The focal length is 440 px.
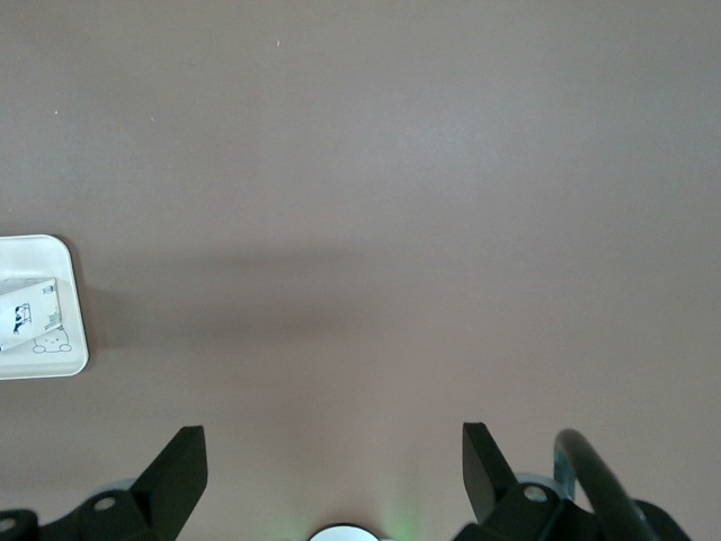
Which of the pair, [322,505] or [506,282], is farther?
[322,505]

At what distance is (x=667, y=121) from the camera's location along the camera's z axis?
60.2 cm

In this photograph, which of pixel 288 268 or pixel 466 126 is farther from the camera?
pixel 288 268

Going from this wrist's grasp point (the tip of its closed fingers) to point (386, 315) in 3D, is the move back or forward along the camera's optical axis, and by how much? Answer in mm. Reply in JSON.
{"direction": "forward", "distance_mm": 494}

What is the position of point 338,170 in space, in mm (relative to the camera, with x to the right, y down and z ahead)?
(-35, -144, 618)

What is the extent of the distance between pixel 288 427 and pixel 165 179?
42.2cm

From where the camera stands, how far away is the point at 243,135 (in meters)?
0.609

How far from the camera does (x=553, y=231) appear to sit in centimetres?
63.2

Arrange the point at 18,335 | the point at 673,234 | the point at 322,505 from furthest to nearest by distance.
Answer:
the point at 322,505 > the point at 673,234 > the point at 18,335

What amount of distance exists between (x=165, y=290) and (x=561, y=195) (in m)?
0.599

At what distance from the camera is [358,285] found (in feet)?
2.131

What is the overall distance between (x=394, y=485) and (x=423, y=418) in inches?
5.03

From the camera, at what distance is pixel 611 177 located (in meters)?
0.617

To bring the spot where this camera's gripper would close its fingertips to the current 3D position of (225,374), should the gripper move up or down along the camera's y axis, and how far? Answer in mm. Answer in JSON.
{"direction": "down", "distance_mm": 100}

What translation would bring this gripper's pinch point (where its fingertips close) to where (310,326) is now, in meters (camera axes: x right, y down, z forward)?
(-0.069, 0.022, 0.498)

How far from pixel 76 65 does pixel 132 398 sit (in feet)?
1.620

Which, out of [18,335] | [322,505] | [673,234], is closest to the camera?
[18,335]

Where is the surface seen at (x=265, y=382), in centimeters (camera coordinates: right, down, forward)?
(-15.2, 17.2, 68.0)

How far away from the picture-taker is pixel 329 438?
0.698 m

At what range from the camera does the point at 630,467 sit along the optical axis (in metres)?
0.705

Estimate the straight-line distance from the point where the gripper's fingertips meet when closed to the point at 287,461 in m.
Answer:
0.607

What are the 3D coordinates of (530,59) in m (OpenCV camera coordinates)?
(0.227, -0.290, 0.587)

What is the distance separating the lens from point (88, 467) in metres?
0.711

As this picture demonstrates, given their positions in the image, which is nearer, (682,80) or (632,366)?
(682,80)

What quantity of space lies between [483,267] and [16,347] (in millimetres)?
724

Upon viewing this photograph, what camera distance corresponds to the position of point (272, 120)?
60.5cm

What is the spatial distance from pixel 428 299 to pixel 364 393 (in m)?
0.180
